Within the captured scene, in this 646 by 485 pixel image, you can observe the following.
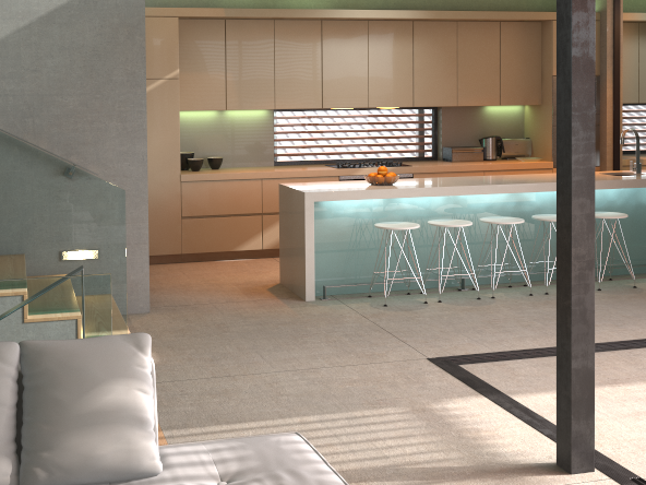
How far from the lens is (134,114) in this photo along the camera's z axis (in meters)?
7.39

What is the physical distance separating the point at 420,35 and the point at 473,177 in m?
2.13

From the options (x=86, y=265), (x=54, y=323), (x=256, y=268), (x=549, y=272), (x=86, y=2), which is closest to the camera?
(x=54, y=323)

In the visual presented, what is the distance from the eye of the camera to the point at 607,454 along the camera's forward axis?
4.86 meters

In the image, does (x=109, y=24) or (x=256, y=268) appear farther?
(x=256, y=268)

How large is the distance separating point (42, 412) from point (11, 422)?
111mm

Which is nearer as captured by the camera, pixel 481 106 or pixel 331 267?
pixel 331 267

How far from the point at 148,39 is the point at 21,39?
2.39m

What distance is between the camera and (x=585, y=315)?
14.7 feet

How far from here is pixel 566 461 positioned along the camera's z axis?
4590mm

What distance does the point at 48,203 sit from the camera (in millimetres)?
6006

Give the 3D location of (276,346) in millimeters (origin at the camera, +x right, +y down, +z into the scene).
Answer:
(-319, 700, 6679)

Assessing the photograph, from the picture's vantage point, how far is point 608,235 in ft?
28.8

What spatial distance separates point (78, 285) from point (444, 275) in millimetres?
4470

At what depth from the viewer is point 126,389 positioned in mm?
3450

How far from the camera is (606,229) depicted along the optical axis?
29.6ft

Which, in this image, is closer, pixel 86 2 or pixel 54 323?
pixel 54 323

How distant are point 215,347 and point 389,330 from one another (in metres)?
1.30

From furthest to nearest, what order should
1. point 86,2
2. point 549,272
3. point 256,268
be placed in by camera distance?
point 256,268 → point 549,272 → point 86,2

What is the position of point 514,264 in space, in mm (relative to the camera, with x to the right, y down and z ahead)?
(1702, 187, 8788)

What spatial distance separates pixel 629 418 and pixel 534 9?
6969 millimetres

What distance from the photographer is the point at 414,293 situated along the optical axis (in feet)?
27.5

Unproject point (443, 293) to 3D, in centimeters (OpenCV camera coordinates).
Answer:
(102, 42, 837)
